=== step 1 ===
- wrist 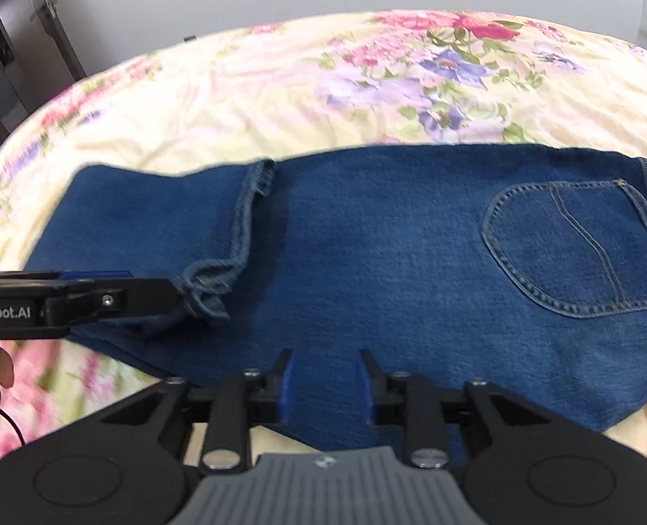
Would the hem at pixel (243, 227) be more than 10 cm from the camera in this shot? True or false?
true
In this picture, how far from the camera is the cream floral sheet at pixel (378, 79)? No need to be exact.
In camera coordinates, the cream floral sheet at pixel (378, 79) has a depth of 41 cm.
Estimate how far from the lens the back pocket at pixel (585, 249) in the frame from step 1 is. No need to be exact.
The distance from the camera to the back pocket at pixel (585, 249) in the frame from step 1 is 21 cm.
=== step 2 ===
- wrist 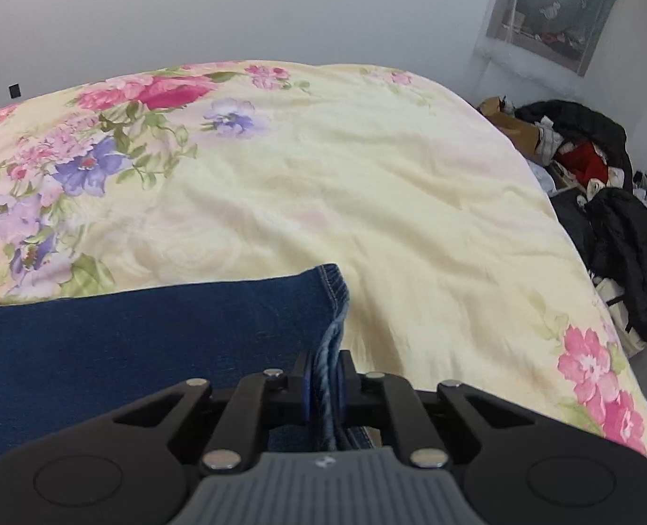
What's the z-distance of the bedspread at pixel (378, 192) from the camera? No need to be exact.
Measured from the camera, the bedspread at pixel (378, 192) is 35 cm away.
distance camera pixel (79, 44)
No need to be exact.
The camera sees pixel (79, 44) at a depth of 112 cm.
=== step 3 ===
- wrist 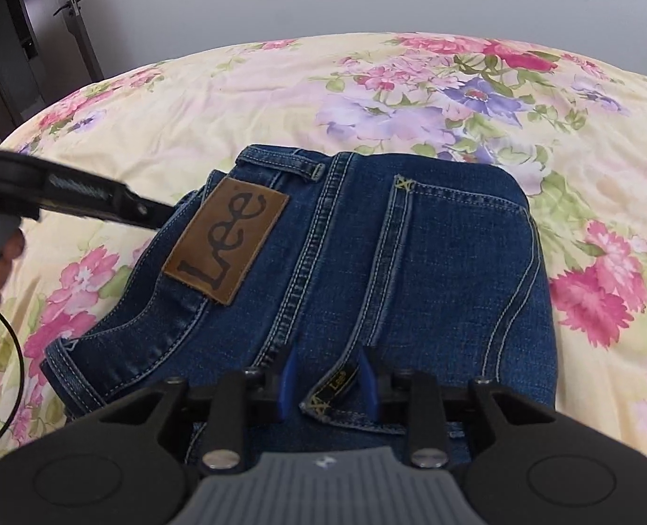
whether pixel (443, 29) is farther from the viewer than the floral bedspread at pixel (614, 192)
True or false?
true
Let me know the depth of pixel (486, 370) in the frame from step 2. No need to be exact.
From the lens, pixel (486, 370) in the frame from step 2 is about 23 cm away.
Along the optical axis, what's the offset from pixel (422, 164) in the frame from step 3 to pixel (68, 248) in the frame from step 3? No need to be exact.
Subtracting the depth of pixel (422, 164) in the frame from step 3 from that of pixel (68, 248) in the frame from step 3 gives 10 cm.
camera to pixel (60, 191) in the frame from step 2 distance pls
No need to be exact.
Judging by eye, pixel (60, 191) in the frame from step 2 is 32 cm from the camera.
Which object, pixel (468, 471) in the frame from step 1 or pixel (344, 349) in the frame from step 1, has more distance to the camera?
Between pixel (344, 349) in the frame from step 1 and pixel (468, 471) in the frame from step 1, the one that lies farther from the camera is pixel (344, 349) in the frame from step 1.
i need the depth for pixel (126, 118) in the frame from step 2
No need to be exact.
Seen from the camera, pixel (126, 118) in the frame from step 2 lies at a depth of 40 cm.
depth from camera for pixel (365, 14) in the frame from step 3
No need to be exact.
Seen from the camera, pixel (365, 14) in the frame from step 3 lies at a depth of 131 cm.
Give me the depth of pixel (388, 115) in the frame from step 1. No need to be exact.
The estimated depth of pixel (388, 115) in the frame from step 1 from the camera is 36 cm.
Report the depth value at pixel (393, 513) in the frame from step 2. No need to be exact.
The estimated depth of pixel (393, 513) in the frame from step 2 from the camera is 4 cm.
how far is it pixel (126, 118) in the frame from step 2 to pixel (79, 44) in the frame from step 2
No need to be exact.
A string stretched from pixel (126, 118) in the frame from step 2 to pixel (79, 44) in the frame from step 2 would measure 141 cm.
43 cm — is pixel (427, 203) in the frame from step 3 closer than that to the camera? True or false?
true
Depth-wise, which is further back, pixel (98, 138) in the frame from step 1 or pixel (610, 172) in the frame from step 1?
Checking pixel (98, 138) in the frame from step 1 against pixel (610, 172) in the frame from step 1, the farther from the camera turns out to be pixel (98, 138) in the frame from step 1.
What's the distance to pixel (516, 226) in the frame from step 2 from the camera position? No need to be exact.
Relative to the camera, pixel (516, 226) in the frame from step 2 sits at a depth of 34 cm.
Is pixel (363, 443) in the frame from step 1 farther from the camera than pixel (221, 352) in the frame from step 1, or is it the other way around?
Checking pixel (363, 443) in the frame from step 1 against pixel (221, 352) in the frame from step 1, the farther from the camera turns out to be pixel (221, 352) in the frame from step 1.
